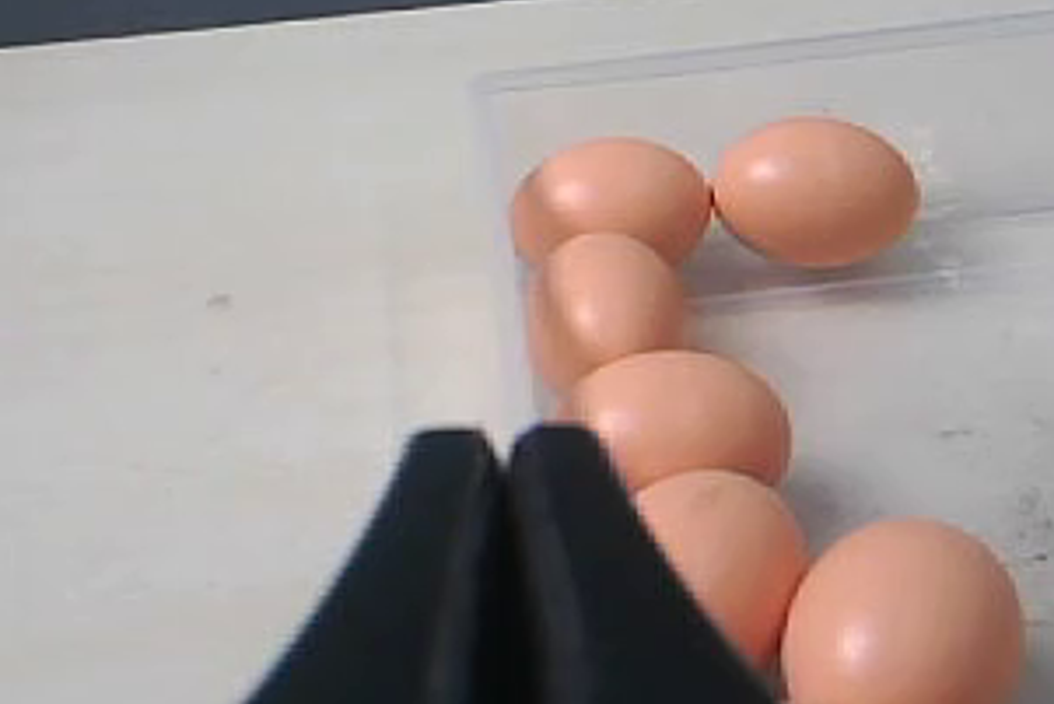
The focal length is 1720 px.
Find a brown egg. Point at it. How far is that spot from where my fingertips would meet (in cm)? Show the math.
Where the fingertips would meet: at (504, 560), depth ≈ 12.0 cm
Brown egg: at (901, 642), depth ≈ 32.3 cm
Forward = object depth − fingertip depth = 32.3 − 12.0 = 20.3 cm
Right of the fingertips ≈ 7.7 cm
Down from the fingertips ≈ 6.9 cm
Distance = √(forward² + right² + down²) = √(20.3² + 7.7² + 6.9²) = 22.8 cm
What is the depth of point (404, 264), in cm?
52.7
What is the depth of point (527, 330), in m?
0.434
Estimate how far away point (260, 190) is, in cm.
57.3
